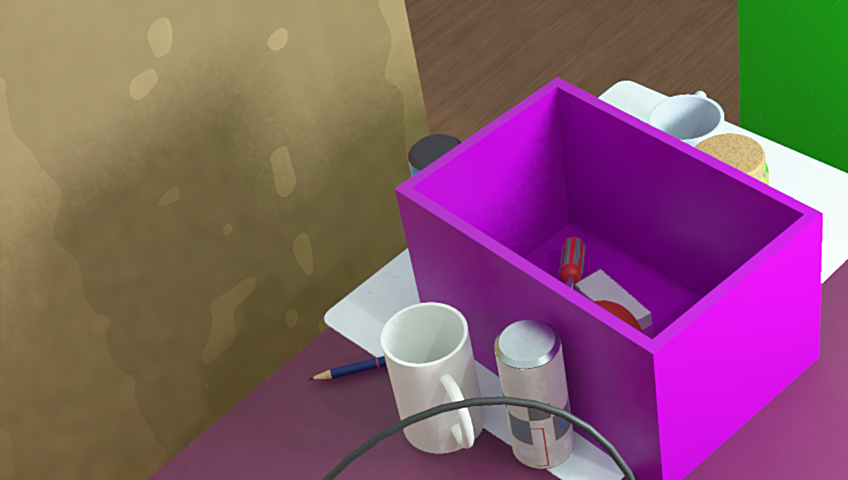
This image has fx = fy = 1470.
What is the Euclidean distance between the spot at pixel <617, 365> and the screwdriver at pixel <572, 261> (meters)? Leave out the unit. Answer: 0.24
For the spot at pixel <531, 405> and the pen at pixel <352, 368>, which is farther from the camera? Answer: pen at pixel <352, 368>
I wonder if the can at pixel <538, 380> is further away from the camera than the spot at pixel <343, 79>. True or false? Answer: False
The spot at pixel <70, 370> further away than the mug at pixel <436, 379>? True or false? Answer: True
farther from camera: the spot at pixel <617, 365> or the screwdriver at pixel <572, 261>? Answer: screwdriver at pixel <572, 261>
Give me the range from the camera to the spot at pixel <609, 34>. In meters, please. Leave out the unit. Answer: 3.04
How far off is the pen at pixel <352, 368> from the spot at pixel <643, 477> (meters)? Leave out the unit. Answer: 0.29
